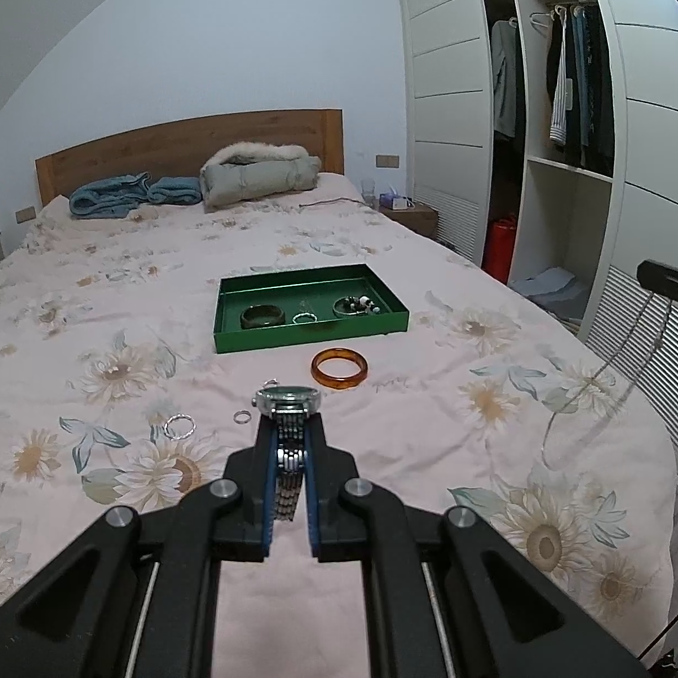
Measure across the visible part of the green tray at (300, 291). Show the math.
True size ~ 31.6 cm
Edges: (216, 316), (395, 295)
Apparent size = sqrt((395 - 216)**2 + (316 - 295)**2) = 180 px
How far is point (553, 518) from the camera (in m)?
0.221
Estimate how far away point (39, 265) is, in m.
1.029
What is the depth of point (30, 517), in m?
0.237
